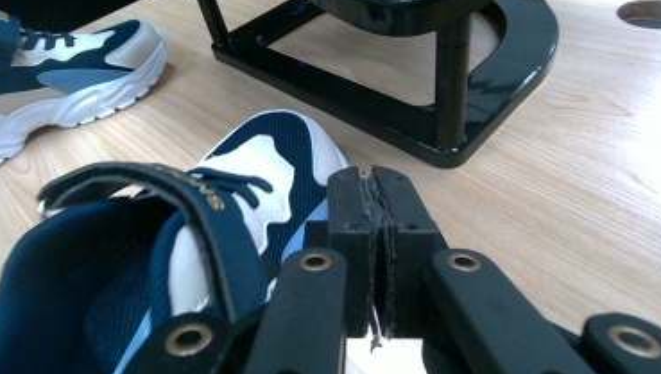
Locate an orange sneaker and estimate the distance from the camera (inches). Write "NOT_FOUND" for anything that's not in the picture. NOT_FOUND
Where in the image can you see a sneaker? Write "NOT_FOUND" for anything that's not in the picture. (258, 169)
